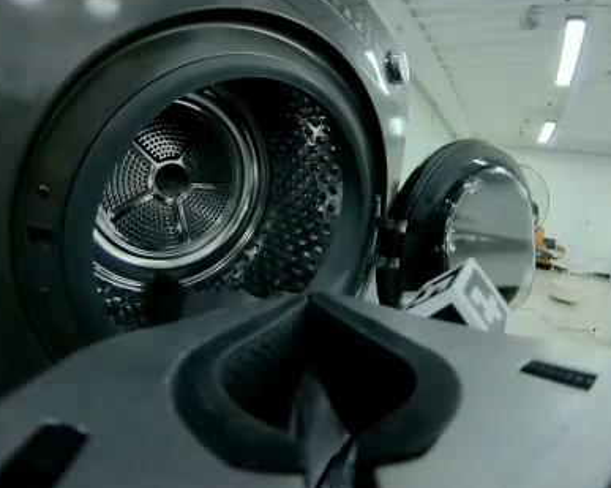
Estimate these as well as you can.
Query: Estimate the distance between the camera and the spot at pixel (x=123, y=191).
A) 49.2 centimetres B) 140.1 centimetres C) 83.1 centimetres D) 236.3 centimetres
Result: A) 49.2 centimetres
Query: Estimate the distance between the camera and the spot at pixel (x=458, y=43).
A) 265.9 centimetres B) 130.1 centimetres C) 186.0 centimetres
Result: C) 186.0 centimetres
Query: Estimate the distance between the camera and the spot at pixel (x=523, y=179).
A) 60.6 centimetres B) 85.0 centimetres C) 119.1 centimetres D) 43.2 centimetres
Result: D) 43.2 centimetres
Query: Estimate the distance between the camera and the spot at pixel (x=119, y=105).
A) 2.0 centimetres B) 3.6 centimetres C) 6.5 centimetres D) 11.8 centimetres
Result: D) 11.8 centimetres
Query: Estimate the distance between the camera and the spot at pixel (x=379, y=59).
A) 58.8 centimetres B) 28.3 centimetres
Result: B) 28.3 centimetres
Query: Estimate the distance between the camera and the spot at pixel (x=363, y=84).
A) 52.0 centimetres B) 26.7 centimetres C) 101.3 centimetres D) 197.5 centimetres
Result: B) 26.7 centimetres
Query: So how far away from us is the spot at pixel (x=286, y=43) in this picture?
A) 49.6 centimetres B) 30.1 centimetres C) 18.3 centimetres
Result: C) 18.3 centimetres
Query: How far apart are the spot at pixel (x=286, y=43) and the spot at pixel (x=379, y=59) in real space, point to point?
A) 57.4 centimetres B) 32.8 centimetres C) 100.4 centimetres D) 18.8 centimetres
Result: D) 18.8 centimetres
